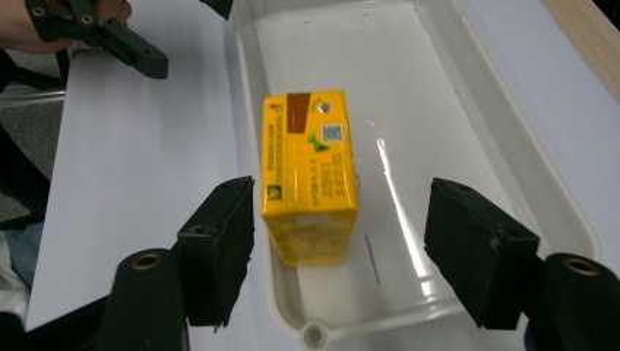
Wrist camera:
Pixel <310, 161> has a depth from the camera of 0.139 metres.
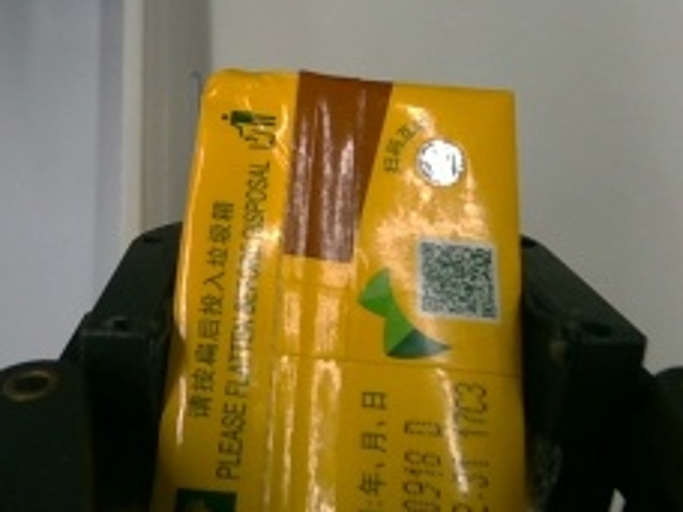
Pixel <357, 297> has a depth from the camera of 0.077 metres.
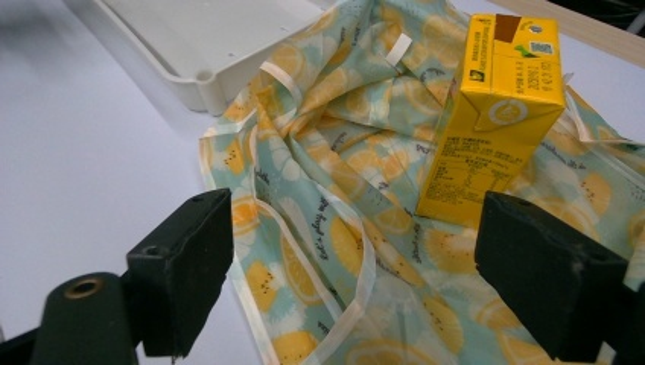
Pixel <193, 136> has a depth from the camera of 0.267 metres.
